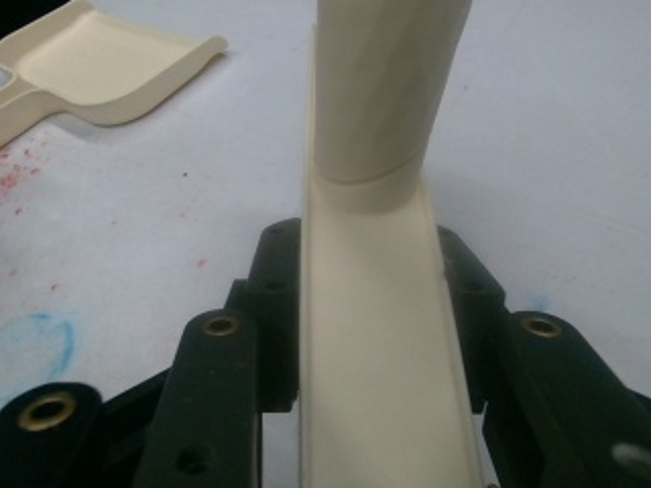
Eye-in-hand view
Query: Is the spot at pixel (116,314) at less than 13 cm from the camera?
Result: no
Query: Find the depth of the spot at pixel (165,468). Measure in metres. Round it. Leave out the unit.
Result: 0.05
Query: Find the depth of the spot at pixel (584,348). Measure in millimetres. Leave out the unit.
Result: 67
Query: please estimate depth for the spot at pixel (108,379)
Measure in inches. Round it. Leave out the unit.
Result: 7
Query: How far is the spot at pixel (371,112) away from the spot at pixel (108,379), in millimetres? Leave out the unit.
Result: 151
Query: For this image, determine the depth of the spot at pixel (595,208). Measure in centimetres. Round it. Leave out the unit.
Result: 18
